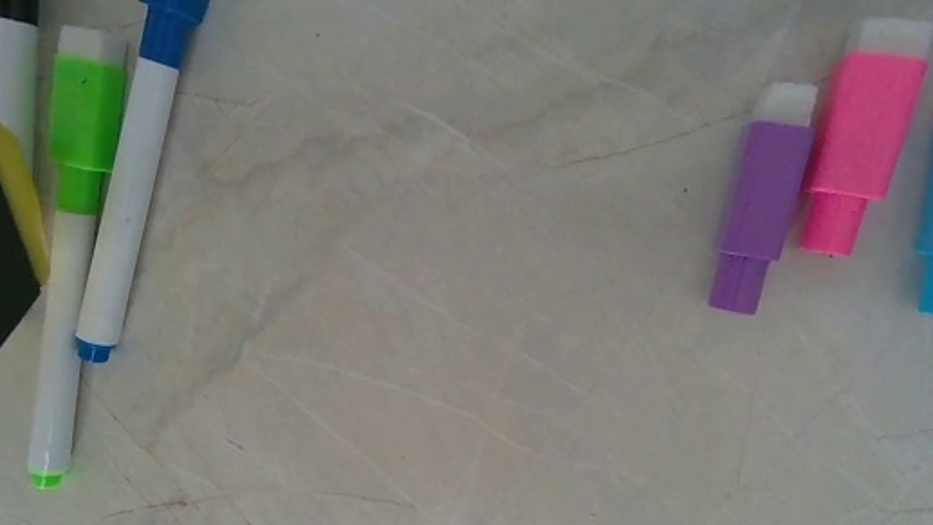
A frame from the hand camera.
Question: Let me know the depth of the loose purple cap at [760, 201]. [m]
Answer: 0.129 m

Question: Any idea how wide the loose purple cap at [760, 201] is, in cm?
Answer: 1.2 cm

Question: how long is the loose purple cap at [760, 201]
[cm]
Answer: 4.2 cm

